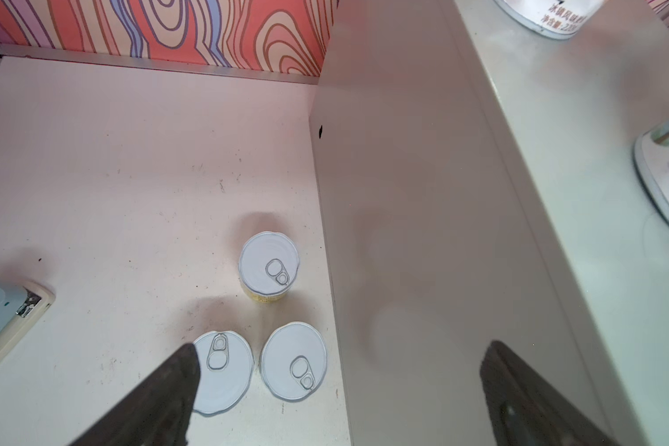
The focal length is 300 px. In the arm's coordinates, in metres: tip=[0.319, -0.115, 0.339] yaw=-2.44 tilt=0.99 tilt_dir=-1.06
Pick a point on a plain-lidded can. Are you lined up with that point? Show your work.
Plain-lidded can: at (226, 357)
Going straight down, the gripper lands at: (268, 367)
Offset right in the picture: about -0.044 m
Offset up in the picture: about 0.010 m
Picture right, in the arm's axes = (cos(yaw), sin(yaw)) = (cos(-2.44), sin(-2.44)) = (-0.764, -0.645)
Picture up, in the arm's axes = (-sin(yaw), cos(yaw)) = (0.645, -0.764)
Move = offset right * picture right + offset up * picture up = -0.044 * (-0.764, -0.645) + 0.010 * (0.645, -0.764) = (0.040, 0.021) m
Target = tip + move = (0.319, -0.115) + (0.040, 0.021) = (0.359, -0.094) m
Length of the move = sqrt(0.040^2 + 0.021^2) = 0.045 m
Lined up (within 0.02 m)? 0.045 >= 0.02, so no
